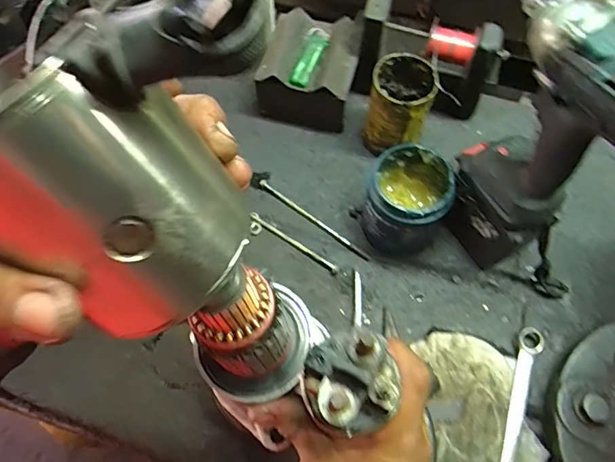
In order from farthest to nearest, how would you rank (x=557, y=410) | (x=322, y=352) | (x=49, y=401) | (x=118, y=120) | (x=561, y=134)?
(x=49, y=401)
(x=557, y=410)
(x=561, y=134)
(x=322, y=352)
(x=118, y=120)

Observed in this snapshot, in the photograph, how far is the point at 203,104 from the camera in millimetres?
192

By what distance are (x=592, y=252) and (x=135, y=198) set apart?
0.588m

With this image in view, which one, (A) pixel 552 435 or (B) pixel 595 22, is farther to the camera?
(A) pixel 552 435

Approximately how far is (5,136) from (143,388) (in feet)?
1.470

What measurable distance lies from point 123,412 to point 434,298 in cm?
36.8

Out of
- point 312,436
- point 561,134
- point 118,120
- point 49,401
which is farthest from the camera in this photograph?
point 49,401

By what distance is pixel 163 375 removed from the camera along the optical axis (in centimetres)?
51.3

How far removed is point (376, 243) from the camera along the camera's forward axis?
1.803 ft

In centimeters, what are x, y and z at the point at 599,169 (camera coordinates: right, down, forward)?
(39.4, -8.3, 62.9)

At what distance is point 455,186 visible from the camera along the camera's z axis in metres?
0.500

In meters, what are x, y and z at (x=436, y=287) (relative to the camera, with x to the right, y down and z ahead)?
(0.153, 0.067, 0.554)

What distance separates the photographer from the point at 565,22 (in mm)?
336

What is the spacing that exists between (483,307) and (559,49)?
30.0cm

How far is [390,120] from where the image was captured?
0.549 metres

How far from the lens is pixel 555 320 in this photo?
53.3 centimetres

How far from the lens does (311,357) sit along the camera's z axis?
25.7 cm

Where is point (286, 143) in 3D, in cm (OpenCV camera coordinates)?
(-2.8, -11.9, 63.3)

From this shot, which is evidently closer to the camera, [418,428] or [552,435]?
[418,428]

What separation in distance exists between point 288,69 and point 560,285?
1.369 feet

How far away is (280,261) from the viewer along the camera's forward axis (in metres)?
0.564

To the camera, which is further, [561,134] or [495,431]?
[495,431]

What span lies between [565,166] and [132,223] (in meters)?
0.398
